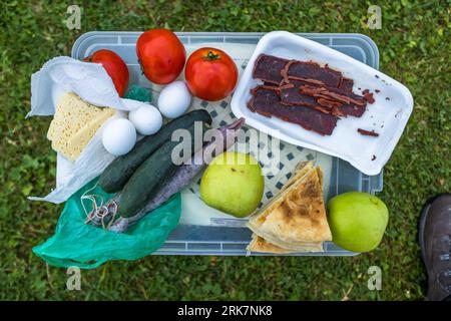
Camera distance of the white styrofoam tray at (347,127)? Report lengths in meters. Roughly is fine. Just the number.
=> 0.91
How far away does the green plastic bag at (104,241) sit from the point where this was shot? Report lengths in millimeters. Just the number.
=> 843
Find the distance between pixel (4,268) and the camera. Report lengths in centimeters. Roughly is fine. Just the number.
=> 107
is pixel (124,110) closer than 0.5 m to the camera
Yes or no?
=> No.
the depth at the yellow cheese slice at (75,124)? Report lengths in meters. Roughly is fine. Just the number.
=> 0.85
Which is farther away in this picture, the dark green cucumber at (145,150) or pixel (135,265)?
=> pixel (135,265)
